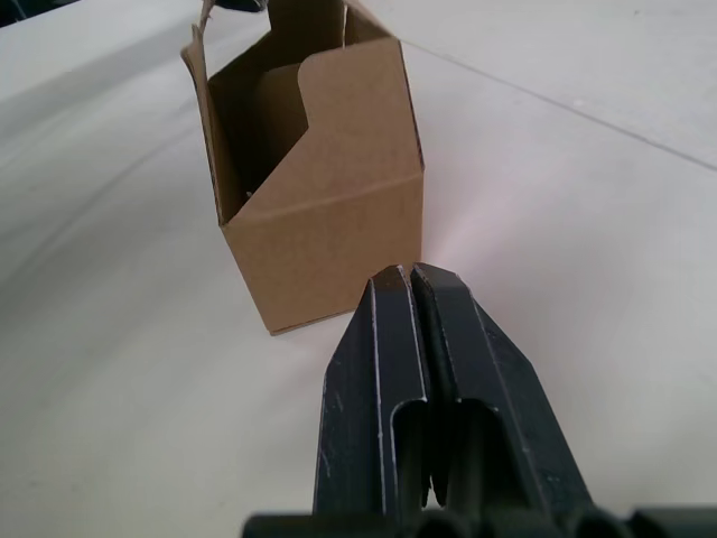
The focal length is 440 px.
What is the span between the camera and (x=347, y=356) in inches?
2.61

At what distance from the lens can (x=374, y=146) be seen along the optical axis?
0.139 m

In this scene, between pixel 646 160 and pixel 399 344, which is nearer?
pixel 399 344

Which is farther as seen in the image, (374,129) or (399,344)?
(374,129)

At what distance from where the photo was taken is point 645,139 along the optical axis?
0.236m

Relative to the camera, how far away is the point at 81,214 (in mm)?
265

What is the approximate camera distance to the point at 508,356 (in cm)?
6.6

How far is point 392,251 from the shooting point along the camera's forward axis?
0.512 feet

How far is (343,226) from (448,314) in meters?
0.083

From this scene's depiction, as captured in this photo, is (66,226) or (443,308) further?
(66,226)

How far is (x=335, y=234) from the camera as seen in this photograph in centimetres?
14.8

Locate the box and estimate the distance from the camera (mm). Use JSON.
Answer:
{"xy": [326, 202], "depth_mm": 140}

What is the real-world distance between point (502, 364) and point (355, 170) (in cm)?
9.1

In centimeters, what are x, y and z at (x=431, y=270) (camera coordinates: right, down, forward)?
(1.4, 0.1, 8.5)

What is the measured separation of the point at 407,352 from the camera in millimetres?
63

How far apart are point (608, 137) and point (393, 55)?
16.4 cm

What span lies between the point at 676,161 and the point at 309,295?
0.203m

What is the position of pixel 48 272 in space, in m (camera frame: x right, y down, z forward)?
(-0.171, 0.004, 0.238)
